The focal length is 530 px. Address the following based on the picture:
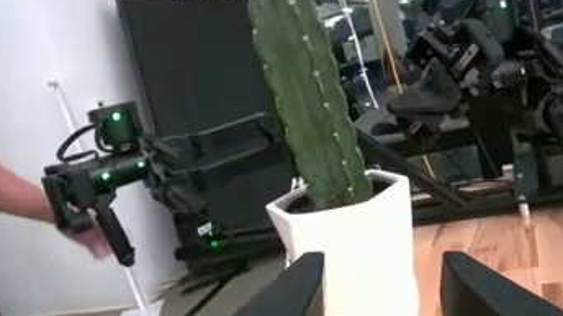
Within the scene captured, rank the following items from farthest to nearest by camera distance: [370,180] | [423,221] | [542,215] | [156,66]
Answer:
[156,66], [423,221], [542,215], [370,180]

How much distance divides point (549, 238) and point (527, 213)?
0.09 meters

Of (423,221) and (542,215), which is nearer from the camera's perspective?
(542,215)

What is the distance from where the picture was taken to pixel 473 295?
0.08 m

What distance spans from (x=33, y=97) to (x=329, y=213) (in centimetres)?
299.9

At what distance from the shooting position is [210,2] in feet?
11.77

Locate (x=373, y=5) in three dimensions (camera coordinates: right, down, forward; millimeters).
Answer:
(675, -1094, 3837)

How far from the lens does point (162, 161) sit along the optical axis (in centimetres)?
72.8

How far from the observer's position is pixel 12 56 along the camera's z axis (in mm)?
3076

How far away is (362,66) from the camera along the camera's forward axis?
3981 millimetres

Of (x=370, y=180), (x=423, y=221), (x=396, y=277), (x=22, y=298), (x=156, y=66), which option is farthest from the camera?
(x=22, y=298)

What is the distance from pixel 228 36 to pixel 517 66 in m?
3.12

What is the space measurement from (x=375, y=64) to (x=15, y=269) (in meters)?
2.78

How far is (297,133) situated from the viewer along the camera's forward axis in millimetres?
499

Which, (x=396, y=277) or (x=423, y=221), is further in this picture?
(x=423, y=221)

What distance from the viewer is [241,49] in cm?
362.4

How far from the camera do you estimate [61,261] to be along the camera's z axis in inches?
132.34

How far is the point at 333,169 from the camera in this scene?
502 millimetres

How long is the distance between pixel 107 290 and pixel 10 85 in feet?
4.23

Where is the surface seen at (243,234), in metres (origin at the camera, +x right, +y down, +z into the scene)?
(-0.060, 0.126, 0.877)

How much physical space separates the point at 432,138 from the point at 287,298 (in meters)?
0.60

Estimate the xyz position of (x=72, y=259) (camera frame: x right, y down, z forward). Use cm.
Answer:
(-124.6, 61.6, 332.9)

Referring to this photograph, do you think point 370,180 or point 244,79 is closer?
point 370,180
